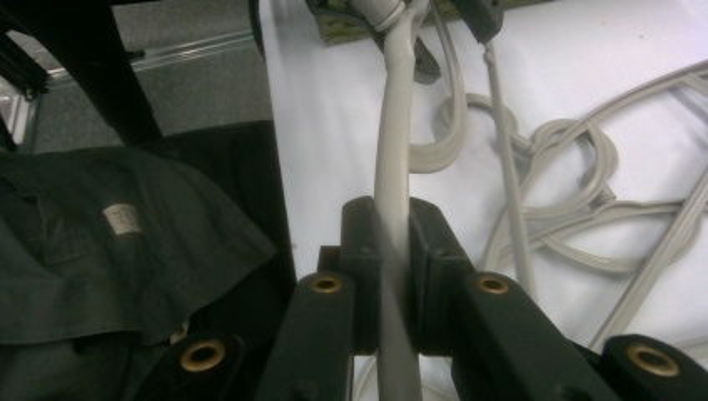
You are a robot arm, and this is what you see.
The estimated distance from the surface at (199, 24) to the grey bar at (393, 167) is 1.502 m.
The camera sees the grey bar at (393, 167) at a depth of 0.110 m.
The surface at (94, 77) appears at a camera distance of 0.423 m.
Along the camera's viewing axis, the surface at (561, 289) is 0.244 m out.
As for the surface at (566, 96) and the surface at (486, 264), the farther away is the surface at (566, 96).
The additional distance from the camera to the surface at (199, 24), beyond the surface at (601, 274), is 1.089 m.
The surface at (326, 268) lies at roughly 0.084 m from the camera.
